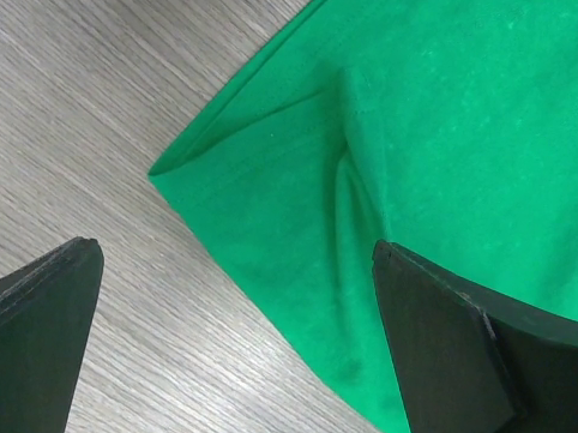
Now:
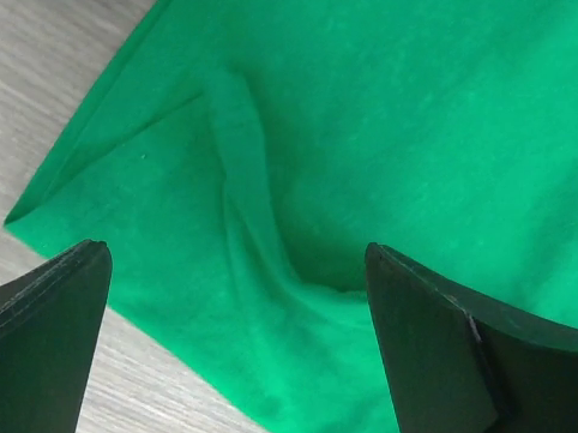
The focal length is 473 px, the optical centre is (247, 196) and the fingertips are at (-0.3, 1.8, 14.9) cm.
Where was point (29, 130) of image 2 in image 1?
[177, 101]
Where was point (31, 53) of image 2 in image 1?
[193, 39]
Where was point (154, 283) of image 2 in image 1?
[261, 249]
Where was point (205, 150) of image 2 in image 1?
[320, 137]
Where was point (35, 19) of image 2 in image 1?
[201, 13]
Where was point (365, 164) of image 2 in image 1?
[437, 166]
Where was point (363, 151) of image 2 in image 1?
[437, 155]
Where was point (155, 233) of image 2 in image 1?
[270, 202]
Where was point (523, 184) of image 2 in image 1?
[552, 197]
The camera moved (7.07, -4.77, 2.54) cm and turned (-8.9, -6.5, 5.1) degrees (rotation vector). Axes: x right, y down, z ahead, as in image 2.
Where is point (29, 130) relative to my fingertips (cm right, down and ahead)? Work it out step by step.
Match in image 1: (177, 101)
Lens distortion: small
Corrected for the turn = (177, 101) rotated by (8.9, 6.5, -5.1) degrees = (218, 28)
Shift in x = 218 - 29 = 189 px
Pixels from centre = 218 - 247 = -29 px
Depth = (focal length × move right - pixels from centre × move ahead) / shift = (473 × 7.07 - (-29) × 2.54) / 189 = (3344.11 - (-73.66)) / 189 = 3417.77 / 189 = 18.1 cm
Right of the camera = (x - centre x) × depth / focal length = (29 - 247) × 18.1 / 473 = -8.3 cm
Down from the camera = (y - centre y) × depth / focal length = (130 - 196) × 18.1 / 473 = -2.5 cm
Offset = (right, down, depth) - fingertips = (-8.3, -2.5, 18.1) - (-0.3, 1.8, 14.9) = (-8.0, -4.3, 3.2) cm
Is that point where the fingertips would close? no
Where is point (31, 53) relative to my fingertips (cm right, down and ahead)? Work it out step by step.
Match in image 1: (193, 39)
Lens distortion: small
Corrected for the turn = (193, 39) rotated by (8.9, 6.5, -5.1) degrees = (227, -42)
Shift in x = 227 - 31 = 196 px
Pixels from centre = 227 - 247 = -20 px
Depth = (focal length × move right - pixels from centre × move ahead) / shift = (473 × 7.07 - (-20) × 2.54) / 196 = (3344.11 - (-50.8)) / 196 = 3394.91 / 196 = 17.3 cm
Right of the camera = (x - centre x) × depth / focal length = (31 - 247) × 17.3 / 473 = -7.9 cm
Down from the camera = (y - centre y) × depth / focal length = (53 - 196) × 17.3 / 473 = -5.2 cm
Offset = (right, down, depth) - fingertips = (-7.9, -5.2, 17.3) - (-0.3, 1.8, 14.9) = (-7.6, -7.0, 2.4) cm
Is that point where the fingertips would close? no
